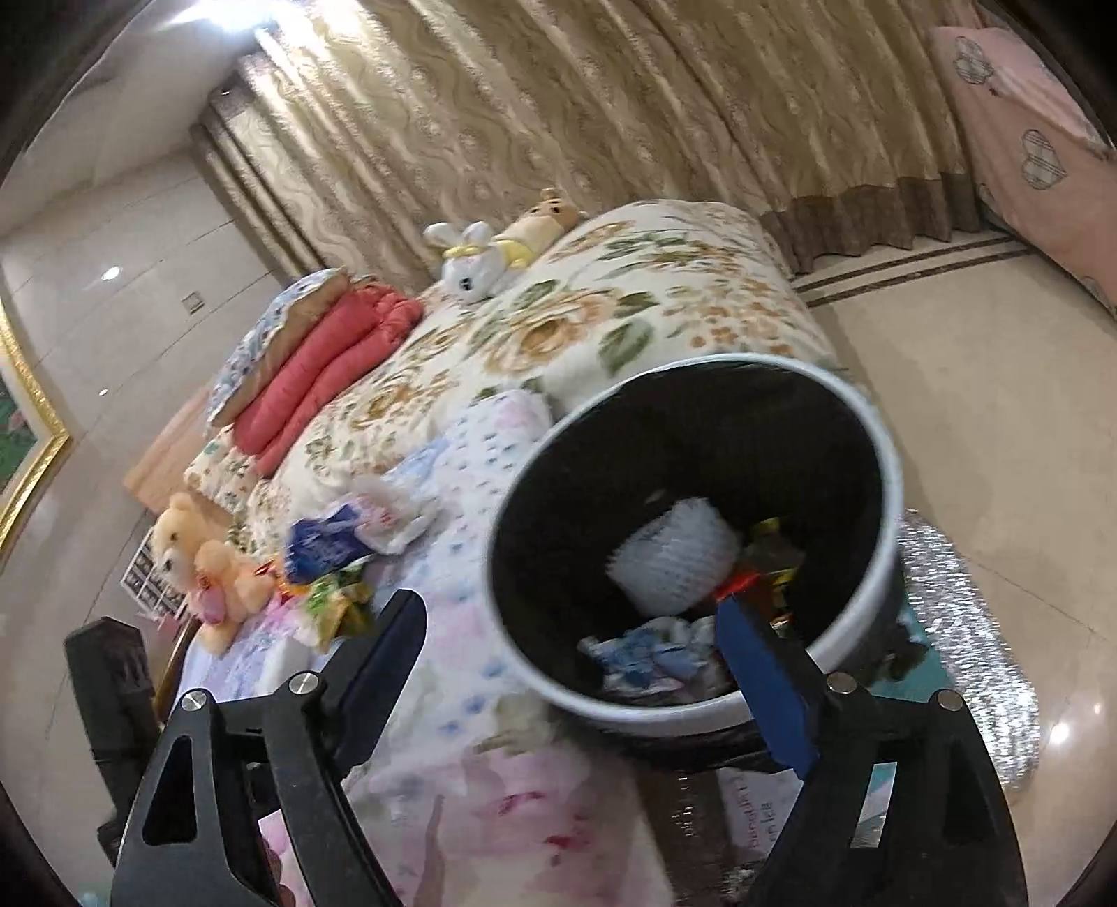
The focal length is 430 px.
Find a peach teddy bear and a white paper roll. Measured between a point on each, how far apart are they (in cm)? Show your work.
Peach teddy bear: pixel (203, 559), depth ≈ 42.3 cm
White paper roll: pixel (674, 552), depth ≈ 25.9 cm
Difference across the image ≈ 56.9 cm
Depth difference = 42.3 − 25.9 = 16.4 cm
Total distance = √(difference across the image² + depth difference²) = √(56.9² + 16.4²) = 59.2 cm
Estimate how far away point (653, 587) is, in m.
0.265
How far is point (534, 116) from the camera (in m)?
1.010
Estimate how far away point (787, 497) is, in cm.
25.6
